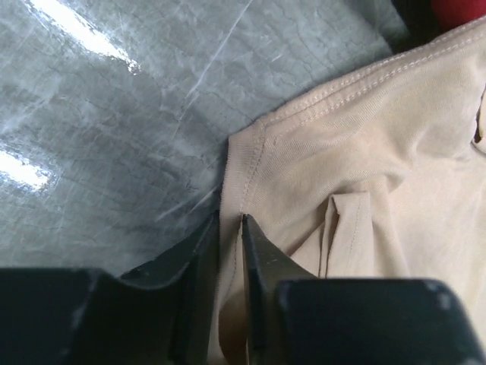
**Question:** How big is the gap between the gripper tips and the tan cloth at (360, 178)?
**Answer:** 7.8 cm

